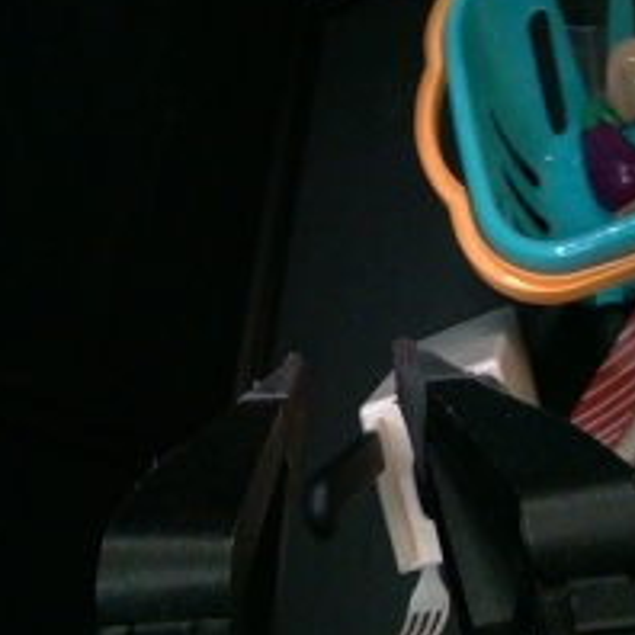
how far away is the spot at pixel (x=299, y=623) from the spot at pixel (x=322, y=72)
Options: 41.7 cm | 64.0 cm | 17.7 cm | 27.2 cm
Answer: 41.7 cm
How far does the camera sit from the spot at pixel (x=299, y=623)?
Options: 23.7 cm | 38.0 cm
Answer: 38.0 cm
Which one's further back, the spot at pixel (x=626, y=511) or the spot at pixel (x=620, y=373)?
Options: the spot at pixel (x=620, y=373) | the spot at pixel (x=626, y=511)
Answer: the spot at pixel (x=620, y=373)
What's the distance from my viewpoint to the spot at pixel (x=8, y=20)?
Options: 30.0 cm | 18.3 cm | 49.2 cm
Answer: 30.0 cm
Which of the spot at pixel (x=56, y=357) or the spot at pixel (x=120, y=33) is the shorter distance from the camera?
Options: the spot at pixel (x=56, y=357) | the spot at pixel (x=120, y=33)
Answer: the spot at pixel (x=56, y=357)
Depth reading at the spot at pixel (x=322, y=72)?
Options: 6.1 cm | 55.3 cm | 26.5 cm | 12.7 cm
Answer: 55.3 cm
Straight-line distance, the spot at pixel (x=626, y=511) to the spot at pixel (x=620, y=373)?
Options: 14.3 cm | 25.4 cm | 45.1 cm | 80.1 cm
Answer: 25.4 cm
